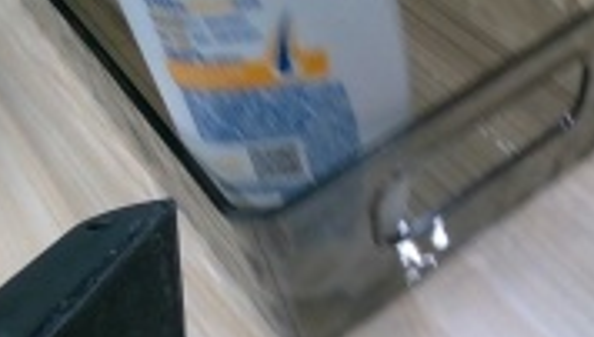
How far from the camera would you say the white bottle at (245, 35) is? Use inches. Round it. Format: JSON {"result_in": 6}
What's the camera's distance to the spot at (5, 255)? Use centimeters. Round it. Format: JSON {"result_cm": 28}
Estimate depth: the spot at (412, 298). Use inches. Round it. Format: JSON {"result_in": 9}
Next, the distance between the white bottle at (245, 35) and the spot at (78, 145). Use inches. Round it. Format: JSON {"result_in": 7}
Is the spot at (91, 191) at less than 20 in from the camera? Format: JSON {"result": true}
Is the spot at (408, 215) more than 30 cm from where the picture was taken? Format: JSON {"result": false}
